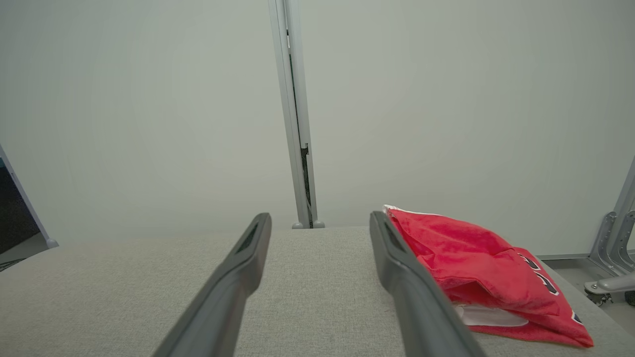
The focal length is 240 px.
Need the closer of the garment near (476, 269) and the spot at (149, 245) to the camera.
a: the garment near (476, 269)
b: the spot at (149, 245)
a: the garment near (476, 269)
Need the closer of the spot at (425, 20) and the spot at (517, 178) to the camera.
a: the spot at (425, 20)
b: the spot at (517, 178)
a: the spot at (425, 20)
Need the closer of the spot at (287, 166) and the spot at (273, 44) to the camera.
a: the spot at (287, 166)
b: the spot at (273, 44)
b: the spot at (273, 44)
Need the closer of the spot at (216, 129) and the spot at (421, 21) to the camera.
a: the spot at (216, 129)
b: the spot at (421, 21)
b: the spot at (421, 21)
